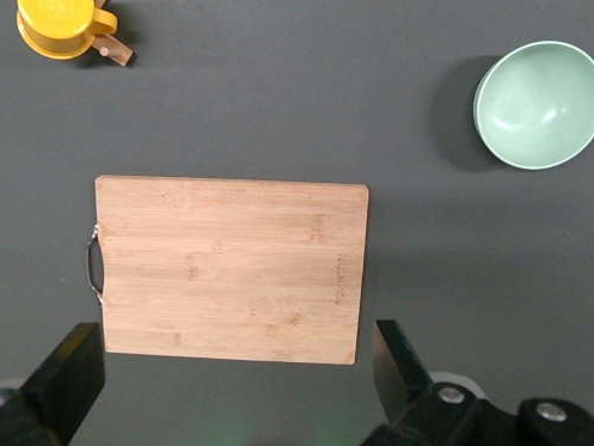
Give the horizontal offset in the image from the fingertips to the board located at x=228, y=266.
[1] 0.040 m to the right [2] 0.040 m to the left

[2] 0.040 m to the left

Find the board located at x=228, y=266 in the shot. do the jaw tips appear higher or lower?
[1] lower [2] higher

[1] lower

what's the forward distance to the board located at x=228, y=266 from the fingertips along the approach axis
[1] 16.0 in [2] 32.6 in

[1] 16.0 in

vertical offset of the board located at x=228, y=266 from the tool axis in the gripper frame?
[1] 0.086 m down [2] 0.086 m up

[1] 0.086 m down

